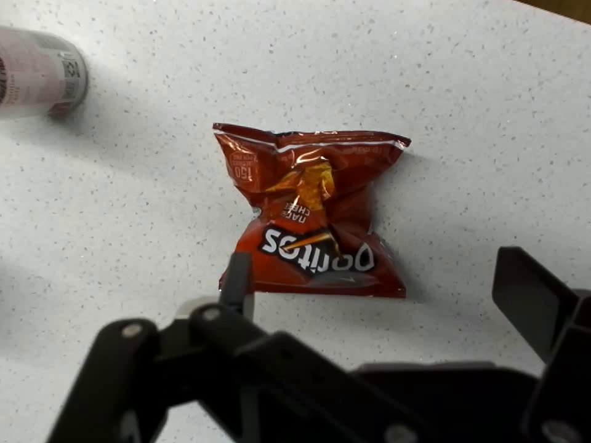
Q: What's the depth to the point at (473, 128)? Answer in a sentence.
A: The depth is 33.0 cm.
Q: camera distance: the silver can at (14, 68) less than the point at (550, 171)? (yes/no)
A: Yes.
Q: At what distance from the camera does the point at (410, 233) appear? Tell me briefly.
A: 35.6 cm.
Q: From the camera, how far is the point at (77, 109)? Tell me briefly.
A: Roughly 34.1 cm.
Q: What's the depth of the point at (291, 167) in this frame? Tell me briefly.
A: Looks like 29.0 cm.
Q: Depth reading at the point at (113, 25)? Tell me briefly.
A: Estimated at 32.2 cm.
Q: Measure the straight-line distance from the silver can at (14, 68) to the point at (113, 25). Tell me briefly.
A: Just about 9.4 cm.
